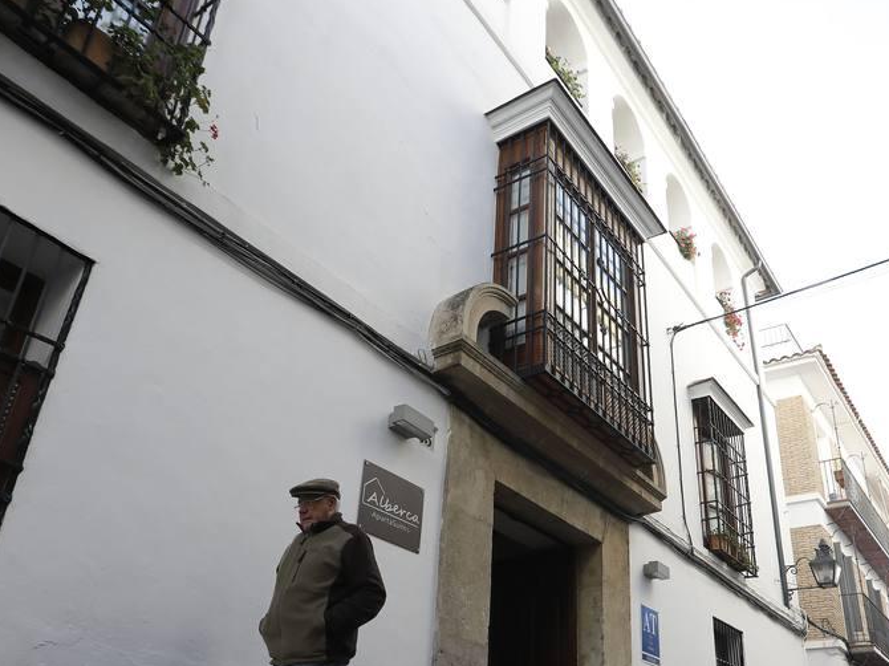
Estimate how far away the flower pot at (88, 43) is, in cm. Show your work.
Edges: (67, 26), (111, 59)
True size ≈ 25.9 cm
Size in pixels = √((111 − 67)² + (59 − 26)²) = 55 px
Focal length ≈ 860 px
Distance = focal length × true size / size in pixels = 860 × 25.9 / 55 = 405.0 cm
